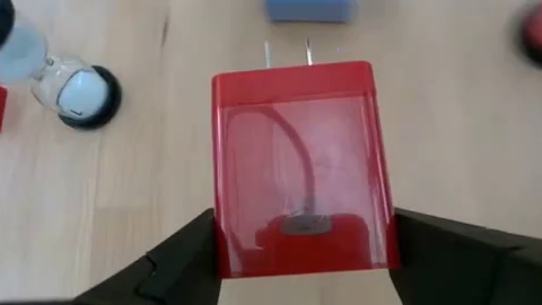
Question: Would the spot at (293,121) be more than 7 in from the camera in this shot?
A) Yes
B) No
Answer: B

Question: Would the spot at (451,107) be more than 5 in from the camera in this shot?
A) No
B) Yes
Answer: B

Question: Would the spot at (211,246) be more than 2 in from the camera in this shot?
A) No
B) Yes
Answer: B

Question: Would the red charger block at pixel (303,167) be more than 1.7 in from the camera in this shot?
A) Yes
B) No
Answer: A

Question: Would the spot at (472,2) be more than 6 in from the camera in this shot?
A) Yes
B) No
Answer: A

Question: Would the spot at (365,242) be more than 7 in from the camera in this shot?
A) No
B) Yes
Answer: A

